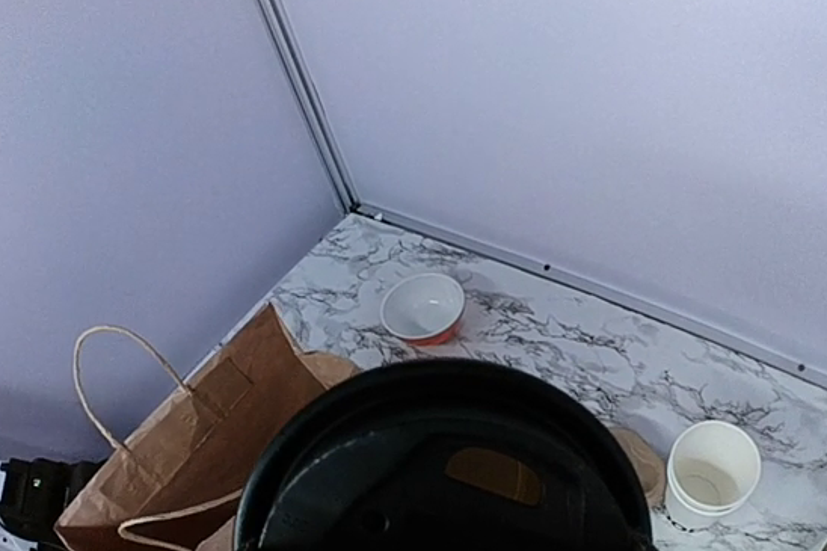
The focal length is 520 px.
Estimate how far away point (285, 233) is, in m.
0.949
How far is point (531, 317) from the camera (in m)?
0.725
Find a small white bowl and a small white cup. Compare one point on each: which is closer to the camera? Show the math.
Small white bowl: at (423, 305), depth ≈ 74.8 cm
Small white cup: at (714, 459), depth ≈ 44.1 cm
Comparison: 44.1 < 74.8
Closer: small white cup
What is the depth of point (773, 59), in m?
0.371
